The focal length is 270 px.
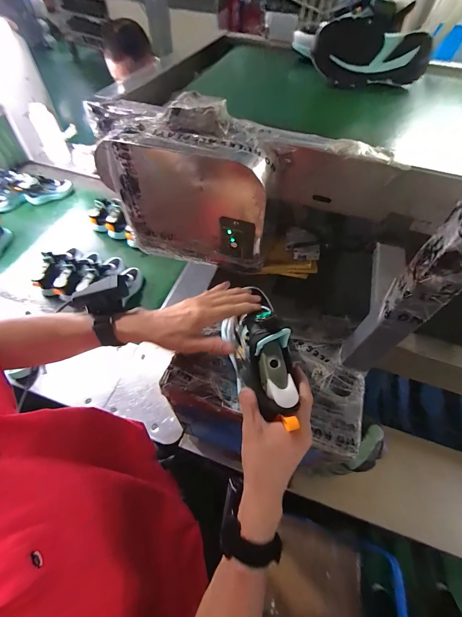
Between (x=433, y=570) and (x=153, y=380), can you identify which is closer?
(x=153, y=380)

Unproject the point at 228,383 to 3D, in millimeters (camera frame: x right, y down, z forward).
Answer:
(-3, 117, 427)

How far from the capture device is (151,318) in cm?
38.9

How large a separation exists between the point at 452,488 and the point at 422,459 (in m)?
0.08

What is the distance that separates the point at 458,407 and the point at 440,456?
0.729 feet

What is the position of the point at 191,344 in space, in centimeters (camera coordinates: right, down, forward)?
(-5.5, 5.0, 37.9)

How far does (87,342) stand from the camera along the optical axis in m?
0.38

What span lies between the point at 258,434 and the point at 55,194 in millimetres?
1562

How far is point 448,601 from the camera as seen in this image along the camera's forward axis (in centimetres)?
118.1

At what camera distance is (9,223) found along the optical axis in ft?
4.29

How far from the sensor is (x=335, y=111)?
587mm

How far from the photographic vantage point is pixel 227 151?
376mm

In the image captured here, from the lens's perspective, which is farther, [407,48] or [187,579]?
[407,48]

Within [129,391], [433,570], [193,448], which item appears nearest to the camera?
[193,448]

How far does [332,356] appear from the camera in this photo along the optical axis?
0.46 m

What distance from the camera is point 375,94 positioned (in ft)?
1.80

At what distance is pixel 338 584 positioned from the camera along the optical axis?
0.78 metres

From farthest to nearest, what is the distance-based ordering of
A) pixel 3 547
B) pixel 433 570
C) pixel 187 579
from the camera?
pixel 433 570
pixel 187 579
pixel 3 547

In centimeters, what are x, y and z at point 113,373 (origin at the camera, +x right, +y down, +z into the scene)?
(-37.7, 20.9, 88.0)

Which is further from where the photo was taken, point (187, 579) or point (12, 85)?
point (12, 85)

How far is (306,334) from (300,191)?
9.34 inches

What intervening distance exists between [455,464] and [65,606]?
2.959 feet

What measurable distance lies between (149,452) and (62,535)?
28.5cm
